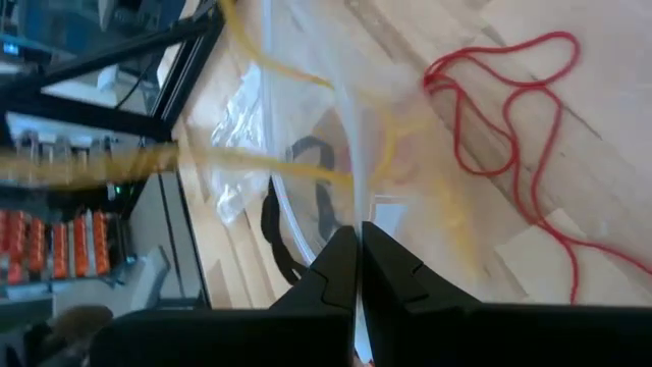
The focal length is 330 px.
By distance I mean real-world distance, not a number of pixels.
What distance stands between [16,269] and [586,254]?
3.847m

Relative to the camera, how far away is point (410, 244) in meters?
0.249

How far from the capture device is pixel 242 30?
0.464 metres

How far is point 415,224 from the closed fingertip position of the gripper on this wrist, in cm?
15.0

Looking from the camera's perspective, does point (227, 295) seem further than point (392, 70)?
Yes

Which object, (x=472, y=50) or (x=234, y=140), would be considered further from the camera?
(x=234, y=140)

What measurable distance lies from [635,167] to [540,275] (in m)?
0.072

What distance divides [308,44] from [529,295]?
299 mm

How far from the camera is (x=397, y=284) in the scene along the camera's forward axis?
65 mm

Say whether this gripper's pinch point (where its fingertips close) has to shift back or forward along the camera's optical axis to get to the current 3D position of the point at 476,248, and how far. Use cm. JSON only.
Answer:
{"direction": "forward", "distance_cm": 10.5}

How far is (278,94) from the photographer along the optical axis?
0.378 m

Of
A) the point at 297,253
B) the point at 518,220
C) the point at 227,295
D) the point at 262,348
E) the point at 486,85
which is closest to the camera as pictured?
the point at 262,348

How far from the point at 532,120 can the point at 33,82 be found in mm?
609

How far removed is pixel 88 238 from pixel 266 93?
3684mm

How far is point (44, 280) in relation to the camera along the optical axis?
9.407 ft

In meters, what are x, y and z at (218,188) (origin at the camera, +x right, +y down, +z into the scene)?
(-0.149, 0.006, 0.470)

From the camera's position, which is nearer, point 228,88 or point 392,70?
point 392,70

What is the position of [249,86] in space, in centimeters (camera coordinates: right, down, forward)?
(-9.7, -12.7, 43.2)

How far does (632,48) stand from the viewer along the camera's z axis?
0.551 ft

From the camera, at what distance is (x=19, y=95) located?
47.1cm

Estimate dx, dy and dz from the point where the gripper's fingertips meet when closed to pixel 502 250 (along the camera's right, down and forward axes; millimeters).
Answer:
(100, 23, 94)

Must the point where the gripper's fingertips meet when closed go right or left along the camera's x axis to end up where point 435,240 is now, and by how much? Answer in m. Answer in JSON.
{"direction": "right", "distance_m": 0.069}

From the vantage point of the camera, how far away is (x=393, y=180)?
0.262m

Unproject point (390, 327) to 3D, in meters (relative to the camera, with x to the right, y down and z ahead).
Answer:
(0.014, 0.030, 0.068)

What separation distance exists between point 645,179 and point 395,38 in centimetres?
19.2

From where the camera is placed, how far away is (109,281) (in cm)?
332.7

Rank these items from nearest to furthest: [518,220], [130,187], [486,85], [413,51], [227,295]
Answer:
[518,220]
[486,85]
[413,51]
[227,295]
[130,187]
